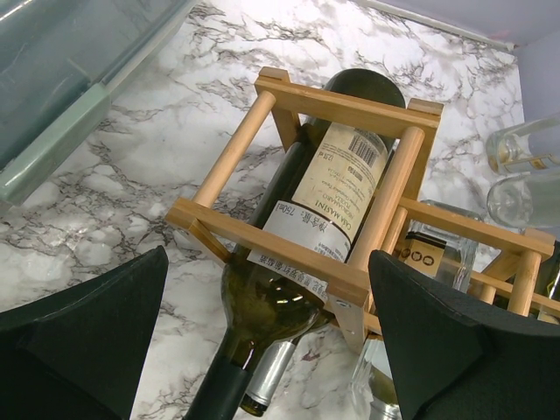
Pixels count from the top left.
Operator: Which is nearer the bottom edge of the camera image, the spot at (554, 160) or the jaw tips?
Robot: The jaw tips
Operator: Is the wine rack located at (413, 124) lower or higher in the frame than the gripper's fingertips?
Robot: Higher
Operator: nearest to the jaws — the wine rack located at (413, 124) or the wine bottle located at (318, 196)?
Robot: wine bottle
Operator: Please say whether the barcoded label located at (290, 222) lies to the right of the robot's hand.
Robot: Yes
